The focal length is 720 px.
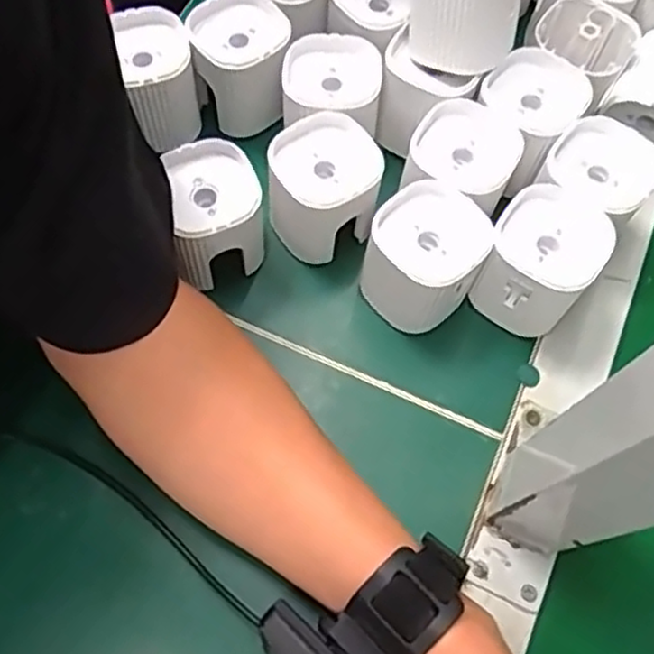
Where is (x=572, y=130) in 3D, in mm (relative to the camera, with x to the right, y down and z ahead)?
(134, -108, 399)

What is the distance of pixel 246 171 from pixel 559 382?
0.204m

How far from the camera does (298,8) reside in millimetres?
419

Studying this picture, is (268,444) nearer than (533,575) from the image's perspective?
Yes

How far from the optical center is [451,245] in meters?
0.368

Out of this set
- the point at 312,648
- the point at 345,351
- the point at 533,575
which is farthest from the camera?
the point at 345,351

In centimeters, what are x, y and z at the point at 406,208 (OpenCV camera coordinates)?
(4.1, -6.1, 37.2)

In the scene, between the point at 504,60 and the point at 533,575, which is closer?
the point at 533,575

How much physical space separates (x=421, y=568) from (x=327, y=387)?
0.411ft

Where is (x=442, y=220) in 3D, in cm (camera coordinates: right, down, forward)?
(5.9, -5.5, 37.1)

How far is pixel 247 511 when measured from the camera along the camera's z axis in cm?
31.6

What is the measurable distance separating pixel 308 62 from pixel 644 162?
19.1 cm

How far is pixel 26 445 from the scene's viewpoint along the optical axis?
0.367 m

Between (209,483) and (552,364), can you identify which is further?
(552,364)

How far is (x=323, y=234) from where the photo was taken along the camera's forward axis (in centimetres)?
40.0

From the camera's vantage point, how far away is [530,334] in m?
0.411

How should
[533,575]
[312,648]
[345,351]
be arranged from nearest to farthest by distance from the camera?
[312,648]
[533,575]
[345,351]

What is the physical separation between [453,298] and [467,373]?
0.152 feet

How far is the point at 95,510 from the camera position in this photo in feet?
1.207

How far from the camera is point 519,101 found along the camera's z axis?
1.356ft

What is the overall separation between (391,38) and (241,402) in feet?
0.768

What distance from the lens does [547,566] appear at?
360 mm

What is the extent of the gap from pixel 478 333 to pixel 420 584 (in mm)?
162
